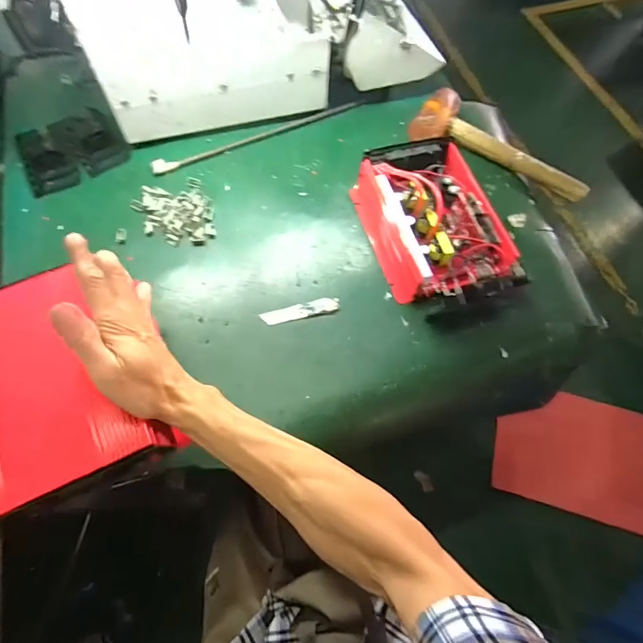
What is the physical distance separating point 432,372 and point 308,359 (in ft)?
0.535

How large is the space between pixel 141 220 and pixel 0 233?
0.191 meters

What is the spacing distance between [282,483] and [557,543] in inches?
48.56

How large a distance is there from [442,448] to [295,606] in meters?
0.756

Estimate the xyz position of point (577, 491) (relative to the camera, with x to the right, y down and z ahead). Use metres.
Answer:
(0.731, 0.487, 1.158)

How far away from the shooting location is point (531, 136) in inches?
66.41

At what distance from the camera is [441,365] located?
52.5cm

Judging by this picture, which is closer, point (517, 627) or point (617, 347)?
point (517, 627)

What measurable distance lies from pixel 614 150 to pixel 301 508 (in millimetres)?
2069

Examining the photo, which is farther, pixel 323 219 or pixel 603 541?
pixel 603 541

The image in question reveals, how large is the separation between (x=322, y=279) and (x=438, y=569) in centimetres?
35.5

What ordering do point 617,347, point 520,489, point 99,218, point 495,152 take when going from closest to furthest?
1. point 99,218
2. point 495,152
3. point 520,489
4. point 617,347

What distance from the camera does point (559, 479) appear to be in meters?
1.188

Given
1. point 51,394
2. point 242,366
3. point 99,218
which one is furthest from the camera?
point 99,218

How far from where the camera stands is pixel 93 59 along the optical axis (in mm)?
502

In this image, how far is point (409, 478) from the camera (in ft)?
3.778

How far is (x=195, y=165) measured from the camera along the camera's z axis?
620 mm

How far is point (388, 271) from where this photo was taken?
560 mm

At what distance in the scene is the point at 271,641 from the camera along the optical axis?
17.32 inches

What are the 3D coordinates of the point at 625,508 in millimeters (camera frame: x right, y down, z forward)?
(812, 501, 1082)

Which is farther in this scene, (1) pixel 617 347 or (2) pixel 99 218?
(1) pixel 617 347

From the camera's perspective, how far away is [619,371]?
1450 millimetres

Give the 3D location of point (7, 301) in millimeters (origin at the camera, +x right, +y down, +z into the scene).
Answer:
(-302, -19, 389)
